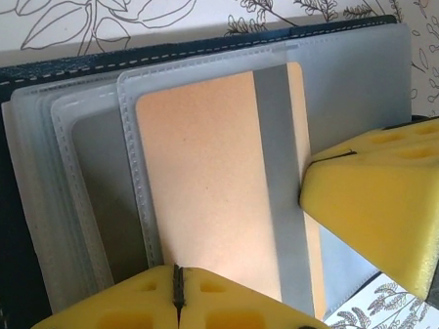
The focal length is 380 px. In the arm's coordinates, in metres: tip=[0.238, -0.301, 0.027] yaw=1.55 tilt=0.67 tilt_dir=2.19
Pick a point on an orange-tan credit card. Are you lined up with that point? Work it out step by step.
Orange-tan credit card: pixel (216, 177)
Spot straight below the gripper: (151, 269)
Offset right in the image ≈ 0.012 m
Offset up in the image ≈ 0.025 m
Image right, in the arm's axes = (cos(yaw), sin(yaw)) = (cos(1.55), sin(1.55)) = (0.021, 1.000)
Image up, in the arm's axes = (-sin(yaw), cos(yaw)) = (-1.000, 0.021)
Move = offset right * image right + offset up * image up = 0.012 * (0.021, 1.000) + 0.025 * (-1.000, 0.021) = (-0.025, 0.013) m
Goal = tip + move = (0.238, -0.301) + (-0.025, 0.013) = (0.213, -0.288) m
Distance to move = sqrt((-0.025)^2 + 0.013^2) = 0.028 m
Lined up (within 0.02 m)? 0.028 >= 0.02, so no
